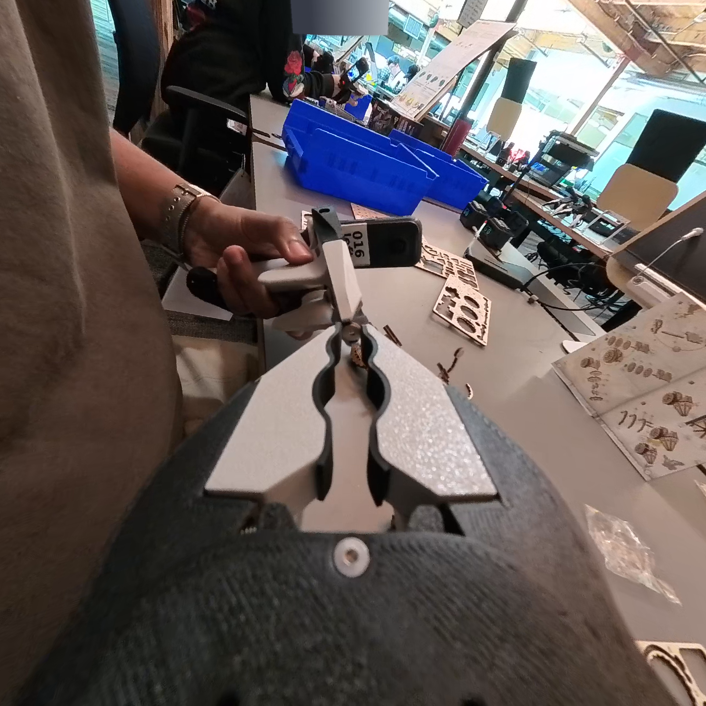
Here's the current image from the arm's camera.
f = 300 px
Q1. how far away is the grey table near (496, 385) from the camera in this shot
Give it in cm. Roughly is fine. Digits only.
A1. 37

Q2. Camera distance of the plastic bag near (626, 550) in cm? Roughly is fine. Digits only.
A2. 26

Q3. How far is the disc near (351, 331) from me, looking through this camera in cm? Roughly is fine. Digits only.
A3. 15

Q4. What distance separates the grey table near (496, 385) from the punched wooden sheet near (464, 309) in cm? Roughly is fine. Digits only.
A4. 16

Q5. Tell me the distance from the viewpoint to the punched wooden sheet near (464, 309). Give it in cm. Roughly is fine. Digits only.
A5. 48

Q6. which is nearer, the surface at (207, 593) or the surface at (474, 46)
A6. surface at (207, 593)

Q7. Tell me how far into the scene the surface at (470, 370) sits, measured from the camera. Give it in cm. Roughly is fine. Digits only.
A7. 37

